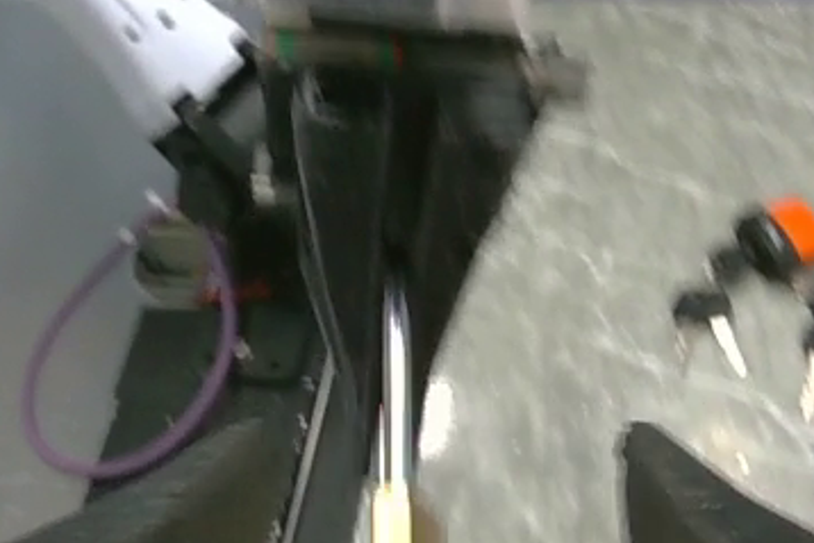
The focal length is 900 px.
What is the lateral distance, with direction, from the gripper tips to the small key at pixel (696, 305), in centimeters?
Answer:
right by 13.5cm
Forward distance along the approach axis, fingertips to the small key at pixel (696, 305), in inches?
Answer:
10.6in
